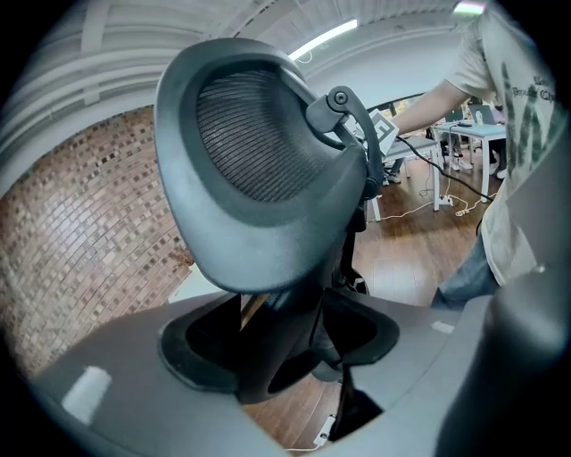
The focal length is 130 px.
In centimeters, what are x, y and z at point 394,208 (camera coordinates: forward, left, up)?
(141.8, -139.9, 22.4)

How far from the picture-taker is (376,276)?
37.46 inches

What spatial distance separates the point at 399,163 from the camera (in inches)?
65.81

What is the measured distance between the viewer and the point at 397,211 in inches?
53.34

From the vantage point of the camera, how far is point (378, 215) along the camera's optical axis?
1382mm

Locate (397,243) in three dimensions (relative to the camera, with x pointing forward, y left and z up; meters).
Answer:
(1.060, -1.082, -0.166)

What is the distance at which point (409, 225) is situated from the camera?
43.91 inches

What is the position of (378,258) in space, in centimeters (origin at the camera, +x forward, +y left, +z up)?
(106.5, -86.2, -29.7)

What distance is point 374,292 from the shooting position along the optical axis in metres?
0.864

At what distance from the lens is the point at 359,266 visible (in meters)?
1.123

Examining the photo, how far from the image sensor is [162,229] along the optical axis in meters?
0.854

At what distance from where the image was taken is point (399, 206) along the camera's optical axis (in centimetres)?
139.0

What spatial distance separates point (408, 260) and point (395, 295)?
349mm
